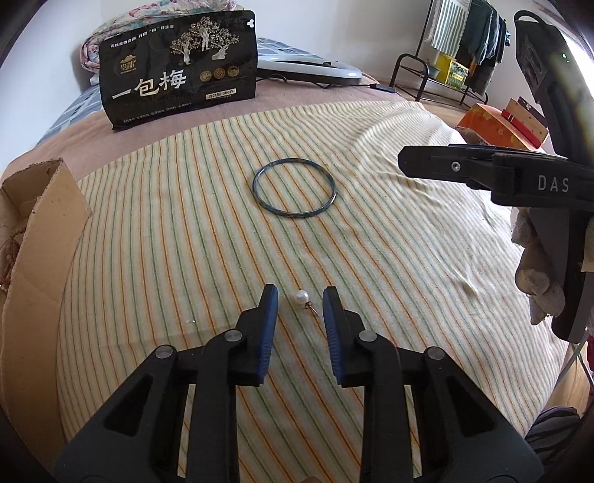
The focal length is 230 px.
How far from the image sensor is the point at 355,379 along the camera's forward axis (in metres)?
0.061

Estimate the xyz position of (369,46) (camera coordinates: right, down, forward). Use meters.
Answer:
(0.596, -1.564, 1.365)

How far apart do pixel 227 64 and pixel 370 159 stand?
23.8cm

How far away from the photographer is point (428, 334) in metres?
0.125

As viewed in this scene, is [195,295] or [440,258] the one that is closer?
[195,295]

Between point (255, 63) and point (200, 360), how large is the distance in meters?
0.351

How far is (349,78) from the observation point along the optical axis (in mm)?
366

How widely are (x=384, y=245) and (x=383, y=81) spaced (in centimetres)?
220.0

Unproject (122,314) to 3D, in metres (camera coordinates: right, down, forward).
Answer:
(-0.111, 0.051, 0.106)

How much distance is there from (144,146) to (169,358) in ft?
0.790

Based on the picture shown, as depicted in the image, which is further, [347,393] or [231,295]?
[231,295]

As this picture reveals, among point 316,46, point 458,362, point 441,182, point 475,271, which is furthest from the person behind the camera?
point 316,46

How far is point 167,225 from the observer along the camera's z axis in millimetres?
150

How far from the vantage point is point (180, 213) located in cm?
15.8

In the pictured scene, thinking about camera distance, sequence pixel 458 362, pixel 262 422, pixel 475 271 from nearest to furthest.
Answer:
pixel 262 422
pixel 458 362
pixel 475 271

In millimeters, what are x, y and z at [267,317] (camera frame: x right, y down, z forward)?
(-13, 35, 92)

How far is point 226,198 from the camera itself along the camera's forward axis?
0.172m

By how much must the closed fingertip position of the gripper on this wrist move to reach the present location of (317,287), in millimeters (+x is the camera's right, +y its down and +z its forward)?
(13, -2, 7)

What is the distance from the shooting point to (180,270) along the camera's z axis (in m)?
0.132

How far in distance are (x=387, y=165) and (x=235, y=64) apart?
0.821ft

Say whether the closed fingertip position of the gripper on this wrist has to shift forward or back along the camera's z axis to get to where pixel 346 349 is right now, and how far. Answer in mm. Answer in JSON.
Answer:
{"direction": "back", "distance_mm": 60}

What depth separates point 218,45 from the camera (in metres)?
0.224

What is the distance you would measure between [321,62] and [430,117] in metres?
0.317

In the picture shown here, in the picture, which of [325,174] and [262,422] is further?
[325,174]

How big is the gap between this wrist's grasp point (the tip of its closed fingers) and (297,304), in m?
0.007

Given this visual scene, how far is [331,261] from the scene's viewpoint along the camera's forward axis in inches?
5.89

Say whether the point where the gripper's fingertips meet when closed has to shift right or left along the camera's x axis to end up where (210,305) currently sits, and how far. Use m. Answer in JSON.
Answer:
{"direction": "left", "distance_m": 0.050}
